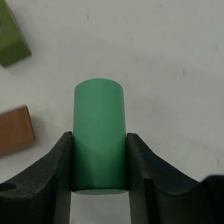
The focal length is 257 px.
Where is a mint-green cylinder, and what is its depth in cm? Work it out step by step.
Position in the image: (98, 131)
Opposite edges: (73, 136), (126, 136)
Size in the image = 126 - 73 = 53 px
Actual size ~ 2.8 cm
Depth = focal length * actual size / size in the image = 257 * 2.8 / 53 = 13.6 cm
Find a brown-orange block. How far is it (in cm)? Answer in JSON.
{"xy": [0, 133], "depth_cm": 19.6}
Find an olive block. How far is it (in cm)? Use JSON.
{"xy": [0, 37], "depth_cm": 21.7}
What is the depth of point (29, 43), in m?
0.25
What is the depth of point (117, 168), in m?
0.13
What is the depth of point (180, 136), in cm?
21.0
